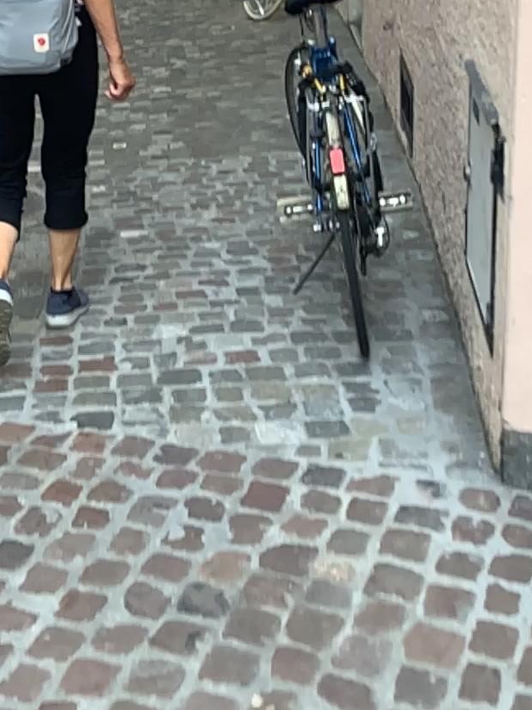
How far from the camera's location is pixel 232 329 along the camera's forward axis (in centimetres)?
362

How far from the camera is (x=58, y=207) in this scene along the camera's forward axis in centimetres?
371

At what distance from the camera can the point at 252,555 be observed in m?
2.67

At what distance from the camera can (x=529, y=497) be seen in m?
2.83

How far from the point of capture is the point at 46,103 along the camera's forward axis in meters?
3.52

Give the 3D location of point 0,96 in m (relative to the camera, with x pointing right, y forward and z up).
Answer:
(-0.69, 3.46, 0.66)

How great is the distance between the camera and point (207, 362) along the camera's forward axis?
344 centimetres

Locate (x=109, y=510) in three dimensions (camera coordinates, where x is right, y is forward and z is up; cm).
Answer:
(-31, 281, -31)

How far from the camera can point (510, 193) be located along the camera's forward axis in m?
2.68

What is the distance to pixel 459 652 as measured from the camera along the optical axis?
7.96ft

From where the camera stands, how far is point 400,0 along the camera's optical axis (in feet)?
14.1
